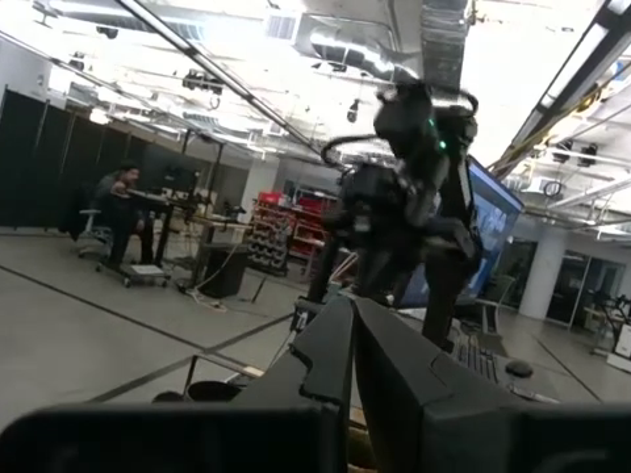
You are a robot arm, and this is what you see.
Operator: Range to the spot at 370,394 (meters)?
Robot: 0.09 m
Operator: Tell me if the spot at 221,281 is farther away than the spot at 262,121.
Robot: no
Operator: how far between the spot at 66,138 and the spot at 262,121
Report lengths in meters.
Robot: 2.25 m
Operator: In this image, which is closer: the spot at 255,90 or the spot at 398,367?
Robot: the spot at 398,367
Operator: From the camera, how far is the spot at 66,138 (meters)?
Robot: 4.76 m
